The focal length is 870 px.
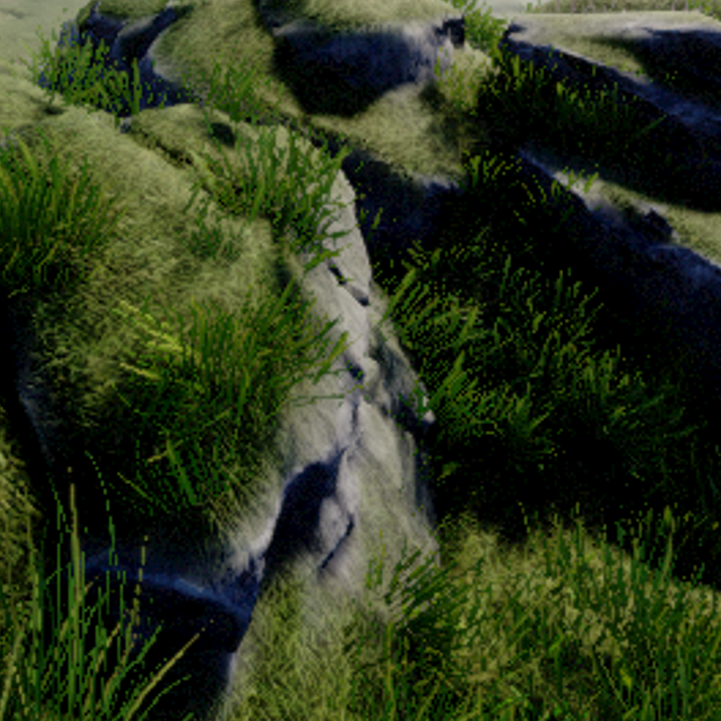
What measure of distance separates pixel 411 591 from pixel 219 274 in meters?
2.18

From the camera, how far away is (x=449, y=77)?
9295 mm

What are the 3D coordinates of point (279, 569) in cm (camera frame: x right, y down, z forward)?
(-46, 105, 486)

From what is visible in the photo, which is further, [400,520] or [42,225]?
[400,520]

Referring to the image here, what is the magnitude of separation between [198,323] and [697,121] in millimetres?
6023

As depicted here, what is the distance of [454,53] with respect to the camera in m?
10.8

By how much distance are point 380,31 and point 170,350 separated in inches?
227

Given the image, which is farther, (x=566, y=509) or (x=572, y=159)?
(x=572, y=159)

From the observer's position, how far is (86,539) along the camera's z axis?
3960mm

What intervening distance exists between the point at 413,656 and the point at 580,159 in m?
5.45

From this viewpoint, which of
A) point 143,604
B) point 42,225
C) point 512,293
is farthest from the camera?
point 512,293

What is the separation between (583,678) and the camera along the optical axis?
5876mm

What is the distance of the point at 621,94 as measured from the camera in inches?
356

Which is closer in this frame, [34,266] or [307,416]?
[34,266]

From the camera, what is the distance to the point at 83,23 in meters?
11.1

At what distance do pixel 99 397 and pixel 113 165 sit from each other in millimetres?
2001

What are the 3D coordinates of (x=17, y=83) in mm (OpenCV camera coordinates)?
(-3150, -2533, 7378)

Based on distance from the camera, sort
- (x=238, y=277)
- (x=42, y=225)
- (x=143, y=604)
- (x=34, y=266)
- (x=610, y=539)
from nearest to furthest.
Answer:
(x=143, y=604) < (x=34, y=266) < (x=42, y=225) < (x=238, y=277) < (x=610, y=539)

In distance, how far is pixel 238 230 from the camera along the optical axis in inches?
213

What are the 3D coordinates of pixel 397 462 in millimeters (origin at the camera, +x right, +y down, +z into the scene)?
(222, 686, 6705)

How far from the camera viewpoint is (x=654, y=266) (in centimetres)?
813

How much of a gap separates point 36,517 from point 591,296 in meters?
5.54

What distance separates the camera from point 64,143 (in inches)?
223
